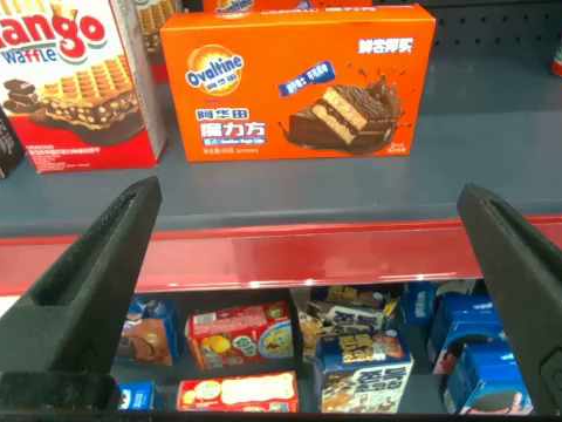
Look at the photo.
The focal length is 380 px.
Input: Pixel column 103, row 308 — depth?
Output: ~8.6 cm
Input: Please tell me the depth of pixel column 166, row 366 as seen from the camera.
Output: ~50.7 cm
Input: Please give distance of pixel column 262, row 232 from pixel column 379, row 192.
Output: ~7.7 cm
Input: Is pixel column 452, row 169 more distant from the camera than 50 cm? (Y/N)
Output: N
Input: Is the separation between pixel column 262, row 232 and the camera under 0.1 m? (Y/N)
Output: N
